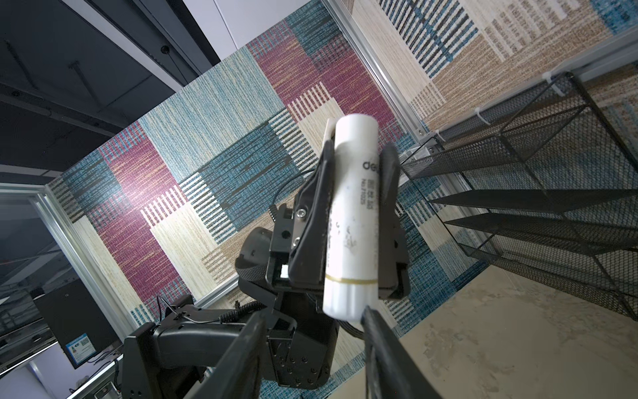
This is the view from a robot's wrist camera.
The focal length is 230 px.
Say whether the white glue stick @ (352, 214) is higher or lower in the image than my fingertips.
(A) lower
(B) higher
B
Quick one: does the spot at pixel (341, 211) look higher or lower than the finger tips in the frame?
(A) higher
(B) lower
A
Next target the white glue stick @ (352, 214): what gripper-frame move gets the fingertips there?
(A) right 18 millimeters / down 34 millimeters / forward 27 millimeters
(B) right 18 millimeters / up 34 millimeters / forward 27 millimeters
B
